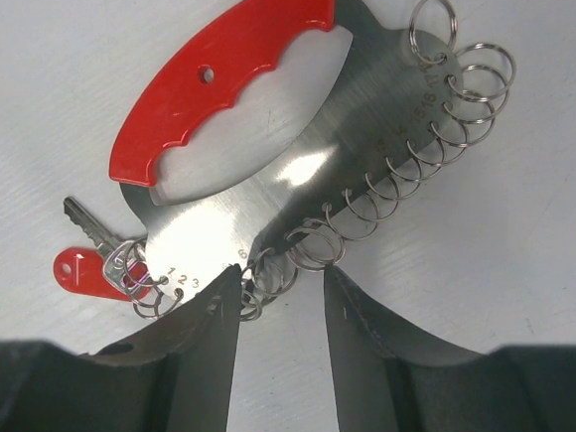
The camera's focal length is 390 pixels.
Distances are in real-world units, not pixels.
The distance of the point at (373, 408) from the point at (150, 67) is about fifteen centimetres.
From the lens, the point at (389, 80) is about fifteen centimetres away.
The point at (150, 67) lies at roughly sixteen centimetres from the camera.
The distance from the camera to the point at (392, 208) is sixteen centimetres.
